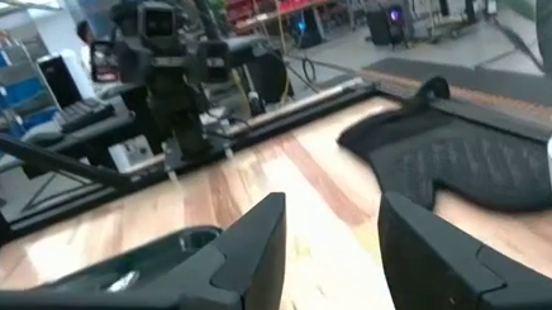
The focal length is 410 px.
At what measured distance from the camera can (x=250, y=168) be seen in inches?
26.64

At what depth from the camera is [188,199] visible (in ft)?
2.127

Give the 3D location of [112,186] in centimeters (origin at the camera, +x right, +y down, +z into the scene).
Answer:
(-29.4, 5.6, 75.3)

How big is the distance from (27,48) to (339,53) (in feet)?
9.600

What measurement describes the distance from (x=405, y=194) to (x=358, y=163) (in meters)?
0.133

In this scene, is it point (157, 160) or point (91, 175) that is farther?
point (157, 160)

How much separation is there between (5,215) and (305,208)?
619 millimetres

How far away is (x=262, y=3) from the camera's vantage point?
3.965 meters

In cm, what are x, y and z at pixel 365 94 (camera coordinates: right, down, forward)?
(17.7, -12.0, 80.3)

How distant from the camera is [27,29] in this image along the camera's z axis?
379.8 cm

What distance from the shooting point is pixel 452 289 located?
67mm

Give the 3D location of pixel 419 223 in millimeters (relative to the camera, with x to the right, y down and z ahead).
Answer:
(30, 14, 84)

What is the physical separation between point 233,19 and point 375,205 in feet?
12.476

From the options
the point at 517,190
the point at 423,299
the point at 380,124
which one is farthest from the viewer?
the point at 380,124

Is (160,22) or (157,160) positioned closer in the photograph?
(160,22)

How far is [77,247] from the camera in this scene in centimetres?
62.0

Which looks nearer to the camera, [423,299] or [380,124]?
[423,299]

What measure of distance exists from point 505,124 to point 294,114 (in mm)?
424

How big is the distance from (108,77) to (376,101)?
1.538ft

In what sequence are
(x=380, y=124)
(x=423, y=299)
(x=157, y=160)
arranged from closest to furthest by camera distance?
(x=423, y=299) < (x=380, y=124) < (x=157, y=160)

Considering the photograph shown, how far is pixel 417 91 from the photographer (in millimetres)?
648

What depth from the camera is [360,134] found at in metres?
0.613

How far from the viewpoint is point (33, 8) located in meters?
3.767
